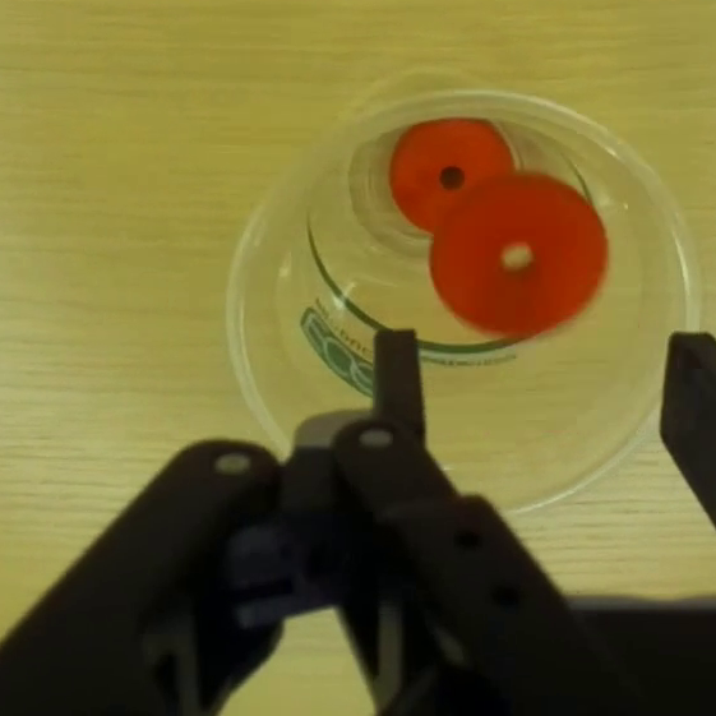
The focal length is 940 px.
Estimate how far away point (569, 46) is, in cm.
27.4
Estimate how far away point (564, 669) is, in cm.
7.6
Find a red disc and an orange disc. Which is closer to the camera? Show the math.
Red disc: at (517, 252), depth ≈ 22.5 cm
Orange disc: at (454, 152), depth ≈ 25.7 cm
Compare the depths: 22.5 < 25.7
Answer: red disc
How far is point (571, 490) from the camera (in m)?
0.329
